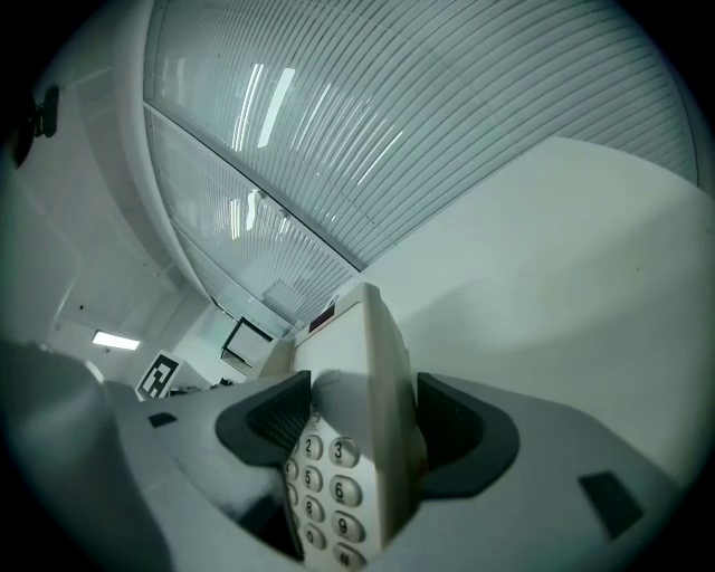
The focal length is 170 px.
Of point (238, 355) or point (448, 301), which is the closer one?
point (448, 301)

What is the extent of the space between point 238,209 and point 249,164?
0.235 metres

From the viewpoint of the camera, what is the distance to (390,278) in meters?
0.311

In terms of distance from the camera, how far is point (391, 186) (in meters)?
0.353

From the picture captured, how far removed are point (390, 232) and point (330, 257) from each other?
0.239 m

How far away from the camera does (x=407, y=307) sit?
8.14 inches

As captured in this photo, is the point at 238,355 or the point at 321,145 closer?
the point at 321,145

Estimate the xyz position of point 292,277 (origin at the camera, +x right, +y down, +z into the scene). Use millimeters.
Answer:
(-335, -46, 807)

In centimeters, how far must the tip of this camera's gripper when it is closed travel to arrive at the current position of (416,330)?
8.9

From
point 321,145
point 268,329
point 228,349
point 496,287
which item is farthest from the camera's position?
point 268,329

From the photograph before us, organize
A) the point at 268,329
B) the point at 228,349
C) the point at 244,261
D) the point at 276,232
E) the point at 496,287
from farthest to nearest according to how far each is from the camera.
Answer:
the point at 268,329, the point at 228,349, the point at 244,261, the point at 276,232, the point at 496,287

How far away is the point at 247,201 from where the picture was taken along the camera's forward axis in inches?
21.29

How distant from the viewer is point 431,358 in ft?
0.420

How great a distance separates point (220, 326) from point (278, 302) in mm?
3622

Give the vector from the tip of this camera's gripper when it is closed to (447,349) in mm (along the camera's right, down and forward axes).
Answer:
(77, -3, 15)

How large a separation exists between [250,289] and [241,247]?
536 mm

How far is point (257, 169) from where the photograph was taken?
43.6 cm

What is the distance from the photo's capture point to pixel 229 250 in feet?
2.980

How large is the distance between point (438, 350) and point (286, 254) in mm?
697

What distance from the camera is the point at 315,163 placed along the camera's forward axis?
0.374 metres

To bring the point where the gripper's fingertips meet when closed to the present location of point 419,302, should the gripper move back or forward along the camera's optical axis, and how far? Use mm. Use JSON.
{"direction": "forward", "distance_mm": 87}

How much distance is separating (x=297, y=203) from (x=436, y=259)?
18.25 inches

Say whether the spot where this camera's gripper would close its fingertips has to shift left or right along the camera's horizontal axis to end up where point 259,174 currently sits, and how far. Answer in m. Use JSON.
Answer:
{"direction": "left", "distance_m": 0.321}

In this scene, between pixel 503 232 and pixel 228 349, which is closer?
pixel 503 232

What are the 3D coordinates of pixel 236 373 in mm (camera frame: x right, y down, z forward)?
(-2874, 2030, 3174)

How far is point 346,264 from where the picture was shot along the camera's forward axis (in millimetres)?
561

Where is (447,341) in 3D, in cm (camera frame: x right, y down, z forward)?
(7.3, 4.5, 12.7)
